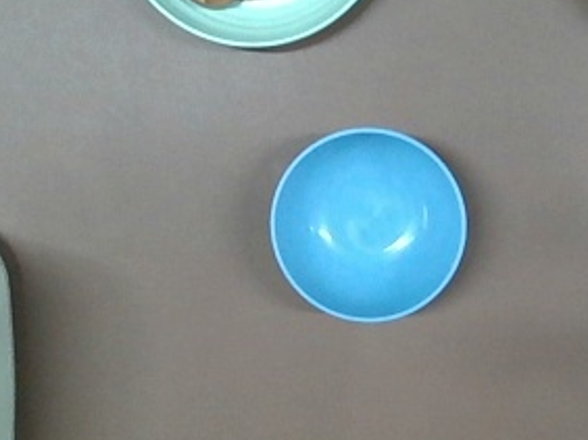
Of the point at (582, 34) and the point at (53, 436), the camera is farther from the point at (53, 436).
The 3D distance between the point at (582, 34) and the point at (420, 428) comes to 321 mm.
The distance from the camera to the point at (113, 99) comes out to 625 mm.
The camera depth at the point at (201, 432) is 650 mm.
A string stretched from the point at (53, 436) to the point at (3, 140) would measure 239 mm.
